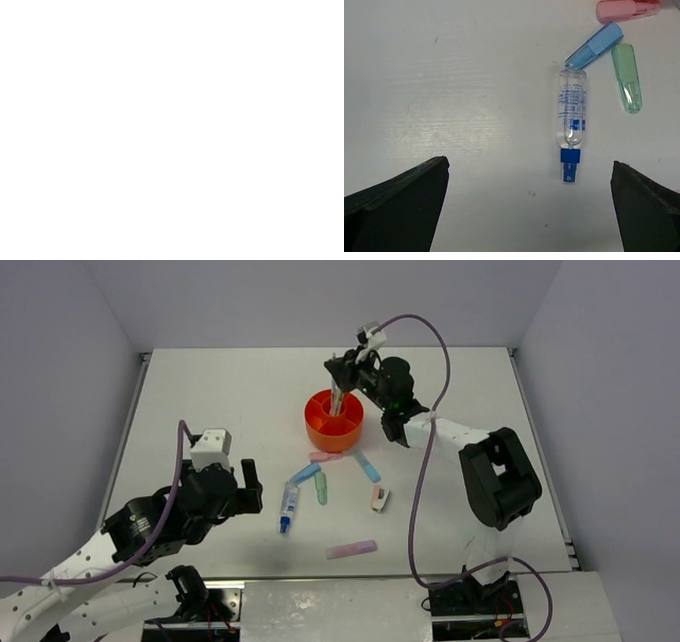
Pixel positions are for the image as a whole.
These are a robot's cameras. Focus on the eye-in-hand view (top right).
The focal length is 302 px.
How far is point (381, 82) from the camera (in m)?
0.338
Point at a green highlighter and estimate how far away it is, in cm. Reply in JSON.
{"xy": [626, 79], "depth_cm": 36.5}
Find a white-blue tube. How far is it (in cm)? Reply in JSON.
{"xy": [570, 110], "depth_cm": 33.6}
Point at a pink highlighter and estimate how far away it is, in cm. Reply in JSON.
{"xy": [626, 9], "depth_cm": 37.2}
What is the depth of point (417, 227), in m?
0.114
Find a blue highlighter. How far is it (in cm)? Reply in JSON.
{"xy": [594, 47], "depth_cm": 36.2}
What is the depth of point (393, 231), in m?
0.095
